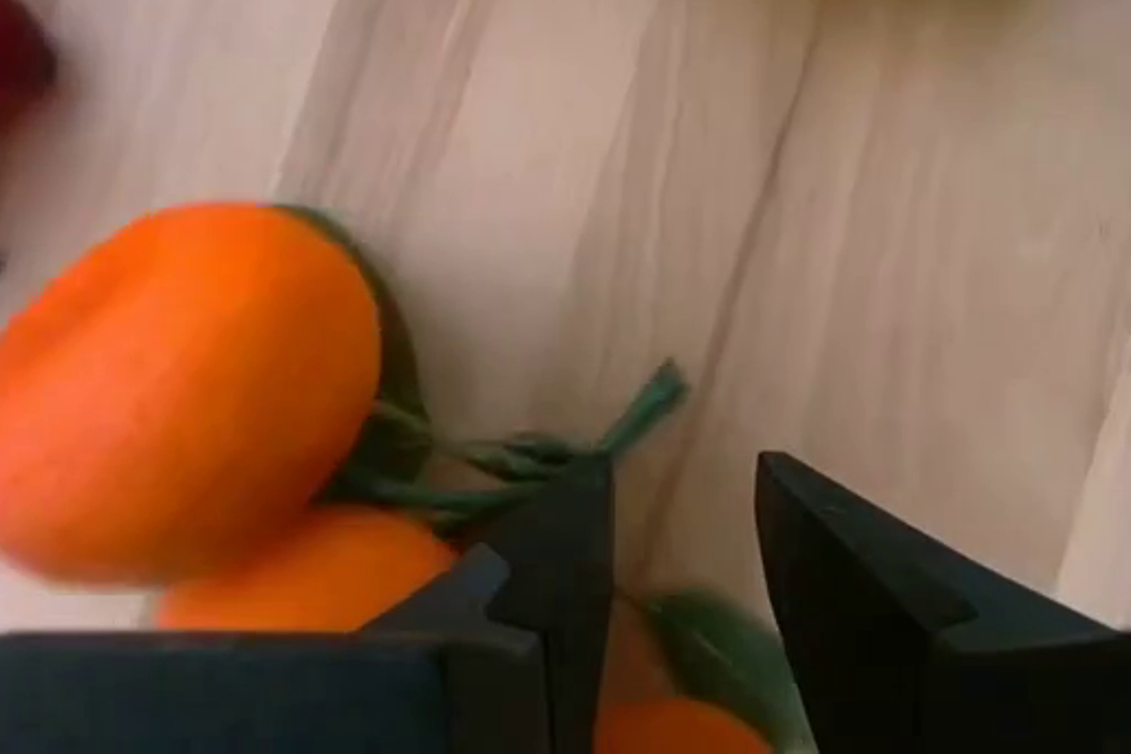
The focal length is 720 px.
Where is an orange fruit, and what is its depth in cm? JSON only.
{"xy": [155, 415], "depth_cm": 7.1}
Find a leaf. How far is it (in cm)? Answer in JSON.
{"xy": [724, 653], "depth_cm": 11.1}
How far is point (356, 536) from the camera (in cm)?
8.6
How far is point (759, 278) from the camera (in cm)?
11.2
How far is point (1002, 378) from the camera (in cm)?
11.6
